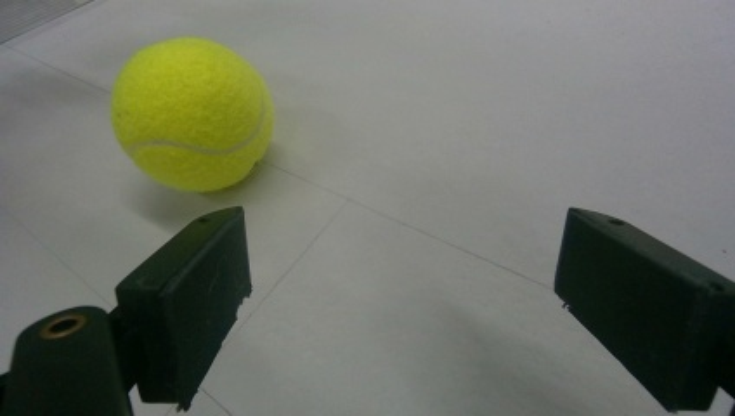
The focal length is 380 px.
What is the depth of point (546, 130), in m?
0.187
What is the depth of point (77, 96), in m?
0.265
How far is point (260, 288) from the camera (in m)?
0.149
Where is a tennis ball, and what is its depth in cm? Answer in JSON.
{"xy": [193, 104], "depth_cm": 14.3}
